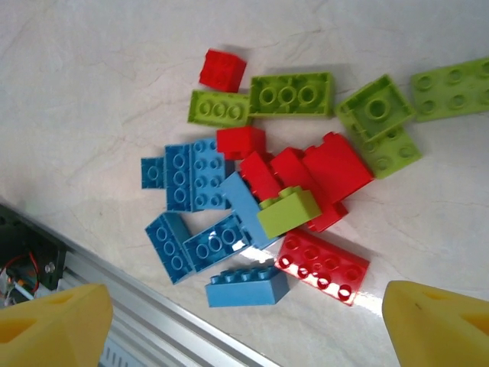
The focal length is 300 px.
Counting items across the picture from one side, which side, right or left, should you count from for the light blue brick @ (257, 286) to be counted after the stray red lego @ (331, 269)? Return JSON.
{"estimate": "right"}
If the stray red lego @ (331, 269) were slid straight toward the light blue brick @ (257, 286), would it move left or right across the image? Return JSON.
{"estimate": "left"}
